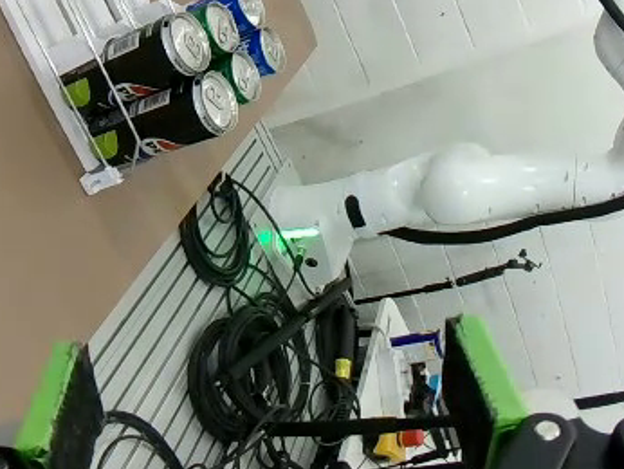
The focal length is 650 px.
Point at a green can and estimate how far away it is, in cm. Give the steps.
Position in the image: (240, 69)
Edges: (226, 56), (257, 96)
Apparent size = sqrt((257 - 226)**2 + (96 - 56)**2) = 51 px
Physical size ~ 5.0 cm
Distance = focal length * physical size / apparent size = 650 * 5.0 / 51 = 63.7 cm
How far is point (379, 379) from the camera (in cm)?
124.4
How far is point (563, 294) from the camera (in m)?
2.360
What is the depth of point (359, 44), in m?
2.200
